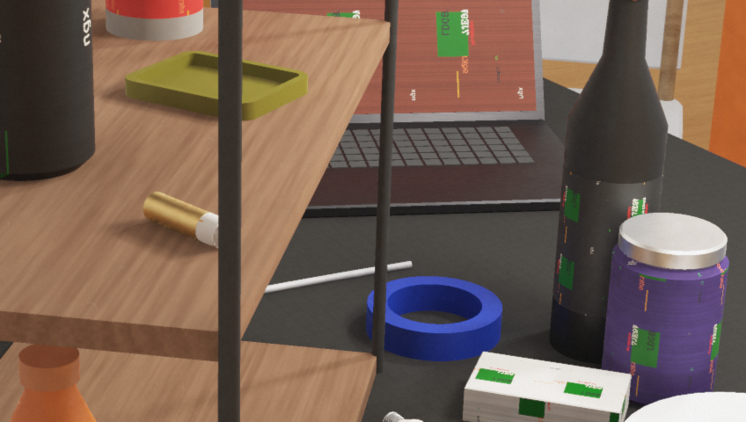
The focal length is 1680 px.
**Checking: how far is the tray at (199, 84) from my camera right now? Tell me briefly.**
1.02m, roughly.

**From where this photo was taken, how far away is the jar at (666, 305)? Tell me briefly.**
Close to 1.20m.

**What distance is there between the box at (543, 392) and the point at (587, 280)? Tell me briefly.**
About 0.12m.

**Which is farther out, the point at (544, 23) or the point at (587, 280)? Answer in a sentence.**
It's the point at (544, 23).

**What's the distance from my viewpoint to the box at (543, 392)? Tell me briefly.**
About 1.20m from the camera.

